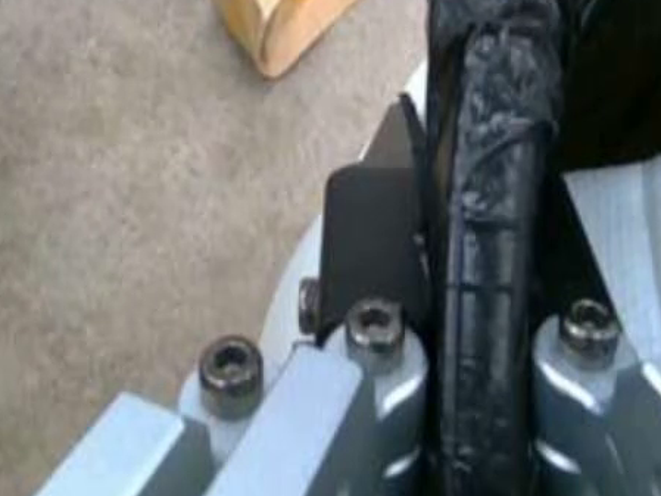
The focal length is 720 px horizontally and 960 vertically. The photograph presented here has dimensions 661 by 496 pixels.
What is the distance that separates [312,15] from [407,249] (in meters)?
0.499

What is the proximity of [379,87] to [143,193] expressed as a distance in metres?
0.201

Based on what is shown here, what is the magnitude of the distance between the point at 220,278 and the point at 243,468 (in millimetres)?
428

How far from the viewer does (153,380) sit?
1.529 ft

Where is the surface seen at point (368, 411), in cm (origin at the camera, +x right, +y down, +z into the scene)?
(0.5, 1.5, 9.0)

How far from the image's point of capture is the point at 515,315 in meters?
0.096

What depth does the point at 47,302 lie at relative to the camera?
18.46 inches

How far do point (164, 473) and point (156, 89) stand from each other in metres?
0.487

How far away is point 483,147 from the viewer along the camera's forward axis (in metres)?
0.102

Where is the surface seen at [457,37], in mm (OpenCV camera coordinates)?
(20, -24, 109)

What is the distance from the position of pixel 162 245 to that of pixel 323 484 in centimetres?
43.6

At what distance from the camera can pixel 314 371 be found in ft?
0.289

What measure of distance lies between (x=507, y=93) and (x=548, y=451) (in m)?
0.038

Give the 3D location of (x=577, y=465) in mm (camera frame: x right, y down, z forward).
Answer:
(32, 21, 94)

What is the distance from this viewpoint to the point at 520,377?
9.5 centimetres

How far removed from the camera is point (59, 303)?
47.1 cm

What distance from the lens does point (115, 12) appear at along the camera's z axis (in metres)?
0.559

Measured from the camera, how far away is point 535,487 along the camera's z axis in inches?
3.71
